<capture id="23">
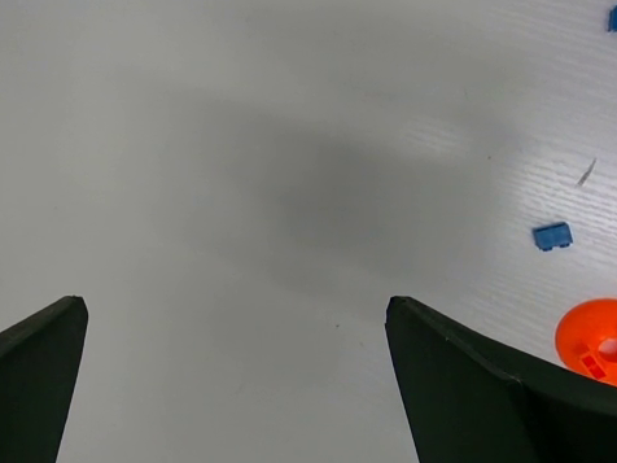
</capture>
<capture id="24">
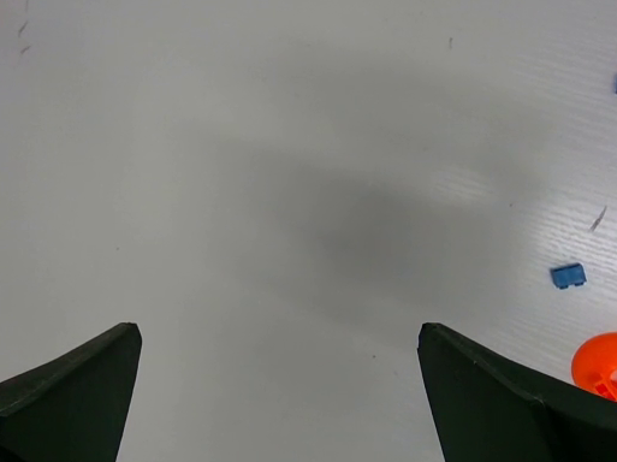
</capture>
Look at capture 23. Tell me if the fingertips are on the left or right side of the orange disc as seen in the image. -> left
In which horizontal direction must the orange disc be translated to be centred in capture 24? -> left
